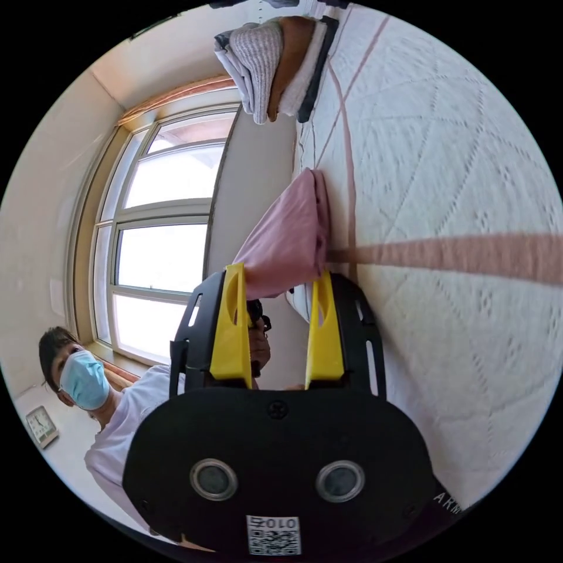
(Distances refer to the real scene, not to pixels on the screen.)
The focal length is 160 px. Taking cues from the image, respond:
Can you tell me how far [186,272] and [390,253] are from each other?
4.810ft

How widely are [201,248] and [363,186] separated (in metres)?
1.352

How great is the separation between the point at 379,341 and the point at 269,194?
1.078m

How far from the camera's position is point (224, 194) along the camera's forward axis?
0.962m

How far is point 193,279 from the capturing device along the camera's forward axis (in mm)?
1263

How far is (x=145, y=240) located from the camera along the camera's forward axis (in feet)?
3.992

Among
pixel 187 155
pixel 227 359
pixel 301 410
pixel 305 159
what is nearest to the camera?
pixel 301 410

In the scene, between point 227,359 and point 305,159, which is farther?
point 305,159

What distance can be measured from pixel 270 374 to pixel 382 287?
113.5 centimetres

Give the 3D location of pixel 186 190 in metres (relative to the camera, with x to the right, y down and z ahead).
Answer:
(-0.844, -0.873, 1.163)

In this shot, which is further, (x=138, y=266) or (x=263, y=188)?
(x=138, y=266)

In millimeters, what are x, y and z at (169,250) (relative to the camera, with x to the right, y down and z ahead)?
(-983, -337, 1234)

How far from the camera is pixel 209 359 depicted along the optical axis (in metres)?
0.065

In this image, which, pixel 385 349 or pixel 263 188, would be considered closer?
pixel 385 349

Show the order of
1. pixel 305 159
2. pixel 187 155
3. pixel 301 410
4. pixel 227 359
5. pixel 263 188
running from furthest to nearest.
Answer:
pixel 187 155, pixel 263 188, pixel 305 159, pixel 227 359, pixel 301 410

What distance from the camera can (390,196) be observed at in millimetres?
69

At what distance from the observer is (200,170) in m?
1.156

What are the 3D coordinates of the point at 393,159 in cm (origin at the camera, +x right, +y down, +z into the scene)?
(6.2, -7.1, 6.1)

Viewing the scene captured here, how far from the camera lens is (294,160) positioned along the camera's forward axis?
735 mm

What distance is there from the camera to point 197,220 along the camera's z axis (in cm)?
115.0

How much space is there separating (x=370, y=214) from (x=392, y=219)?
0.080ft

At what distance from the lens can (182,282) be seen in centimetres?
127.0

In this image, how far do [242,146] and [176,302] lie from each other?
135.1 cm
